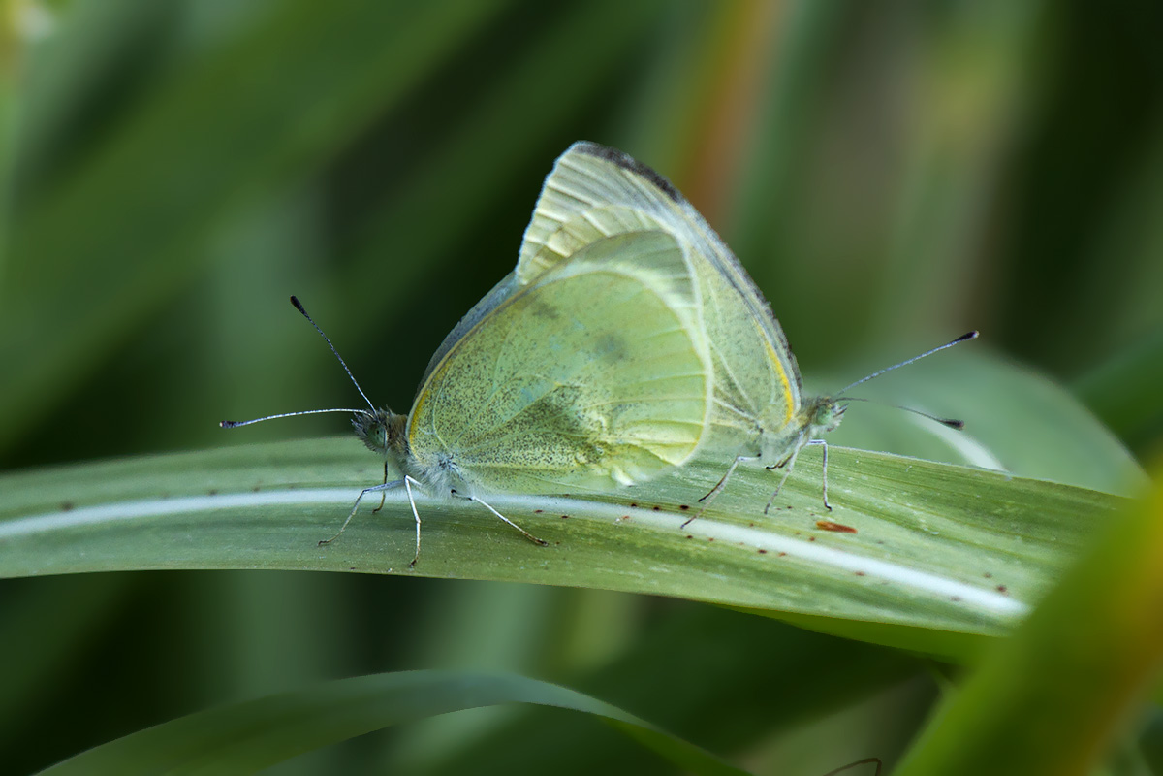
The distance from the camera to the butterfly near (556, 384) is 0.076 m.
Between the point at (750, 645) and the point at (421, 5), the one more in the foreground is the point at (750, 645).
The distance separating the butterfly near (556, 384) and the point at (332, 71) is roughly 0.033 m.
